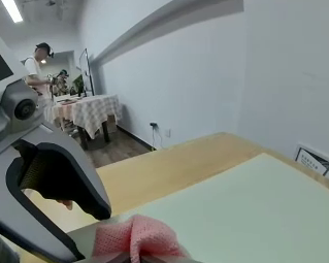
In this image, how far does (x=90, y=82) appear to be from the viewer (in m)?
3.24

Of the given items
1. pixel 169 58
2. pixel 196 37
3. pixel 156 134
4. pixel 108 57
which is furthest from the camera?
pixel 108 57

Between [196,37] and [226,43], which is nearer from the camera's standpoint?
[226,43]

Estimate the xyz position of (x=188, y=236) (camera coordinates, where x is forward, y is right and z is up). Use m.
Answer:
(0.116, 0.024, -0.089)

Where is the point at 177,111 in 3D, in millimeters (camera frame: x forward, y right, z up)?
(1479, 124, 181)

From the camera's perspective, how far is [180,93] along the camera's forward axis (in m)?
1.40

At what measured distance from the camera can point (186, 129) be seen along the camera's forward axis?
1.43 m

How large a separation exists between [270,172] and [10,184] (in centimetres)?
29.9

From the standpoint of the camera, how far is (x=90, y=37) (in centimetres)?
288.3

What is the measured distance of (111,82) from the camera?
281.9cm

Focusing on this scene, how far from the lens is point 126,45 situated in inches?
79.00

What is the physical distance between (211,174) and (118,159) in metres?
1.75

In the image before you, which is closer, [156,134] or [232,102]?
[232,102]

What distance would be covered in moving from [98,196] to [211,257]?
0.372ft

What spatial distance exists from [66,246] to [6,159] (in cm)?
7.7

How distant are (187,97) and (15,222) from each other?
4.449ft

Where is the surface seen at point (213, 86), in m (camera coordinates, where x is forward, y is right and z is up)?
(1.105, 0.334, 0.311)

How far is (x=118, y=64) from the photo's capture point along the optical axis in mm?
2362

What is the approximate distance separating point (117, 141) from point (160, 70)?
1375 mm

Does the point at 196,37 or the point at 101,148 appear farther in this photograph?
the point at 101,148

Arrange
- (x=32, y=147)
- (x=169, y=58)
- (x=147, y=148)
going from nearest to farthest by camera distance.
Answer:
(x=32, y=147) < (x=169, y=58) < (x=147, y=148)

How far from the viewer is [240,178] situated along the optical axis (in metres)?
0.20

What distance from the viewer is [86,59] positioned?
3.15 m
